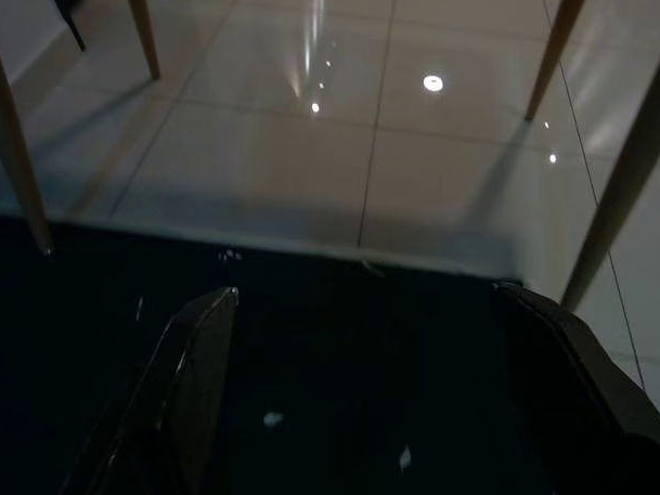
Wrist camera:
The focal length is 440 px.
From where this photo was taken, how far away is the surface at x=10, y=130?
72.5 centimetres
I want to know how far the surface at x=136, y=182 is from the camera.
104.4 centimetres
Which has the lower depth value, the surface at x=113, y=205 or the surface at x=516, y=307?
the surface at x=516, y=307
